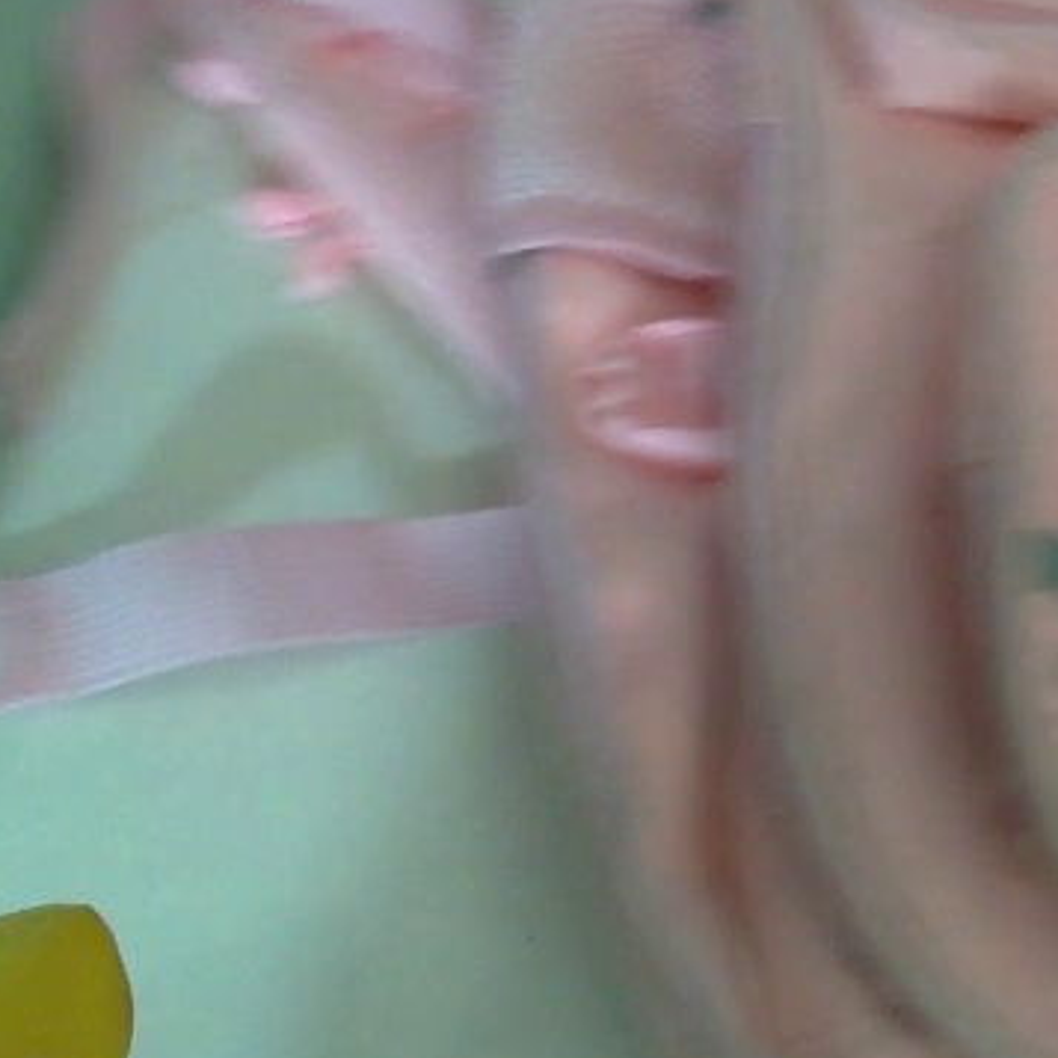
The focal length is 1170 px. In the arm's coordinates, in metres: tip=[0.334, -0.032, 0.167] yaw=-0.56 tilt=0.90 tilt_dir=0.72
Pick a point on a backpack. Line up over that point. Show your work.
Backpack: at (1047, 333)
Going straight down, the gripper lands at: (449, 982)
Offset right in the image ≈ 0.075 m
Offset up in the image ≈ 0.098 m
Image right, in the arm's axes = (cos(yaw), sin(yaw)) = (cos(-0.56), sin(-0.56)) = (0.847, -0.531)
Image up, in the arm's axes = (-sin(yaw), cos(yaw)) = (0.531, 0.847)
Move = offset right × image right + offset up × image up = 0.075 × (0.847, -0.531) + 0.098 × (0.531, 0.847) = (0.116, 0.043) m
Target = tip + move = (0.334, -0.032) + (0.116, 0.043) = (0.450, 0.011) m
Distance to move = √(0.116² + 0.043²) = 0.124 m
Already lined up (within 0.02 m)? 0.124 ≥ 0.02, so no
